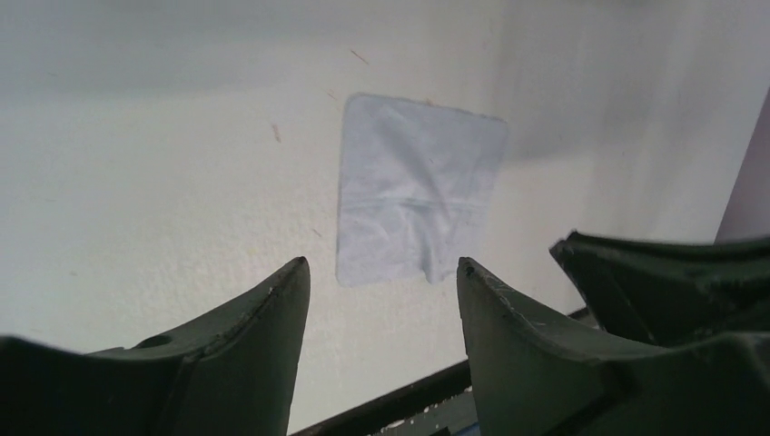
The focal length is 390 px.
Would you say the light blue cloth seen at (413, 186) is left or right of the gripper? right
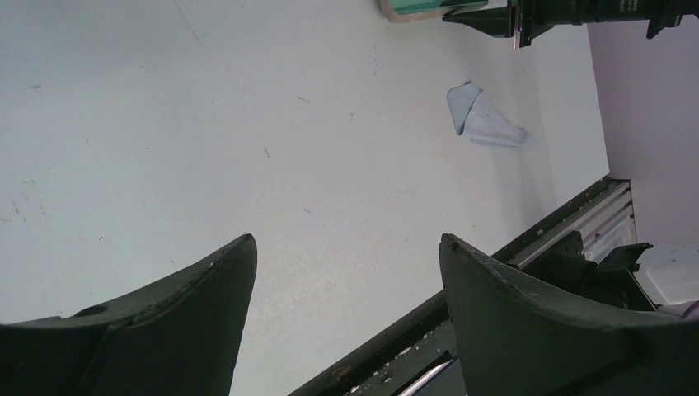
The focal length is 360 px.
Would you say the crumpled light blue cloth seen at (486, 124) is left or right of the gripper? right
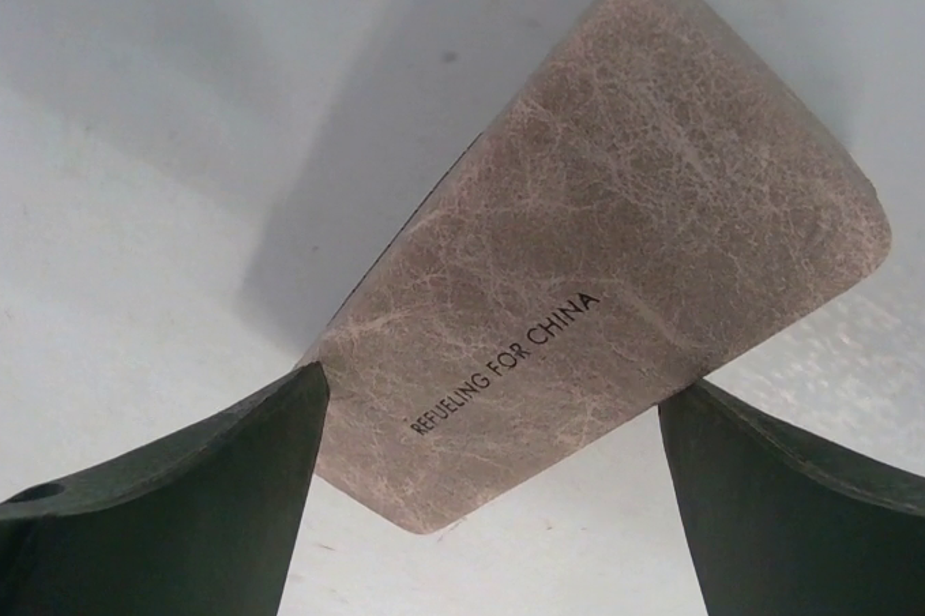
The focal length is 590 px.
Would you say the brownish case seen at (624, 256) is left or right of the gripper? right
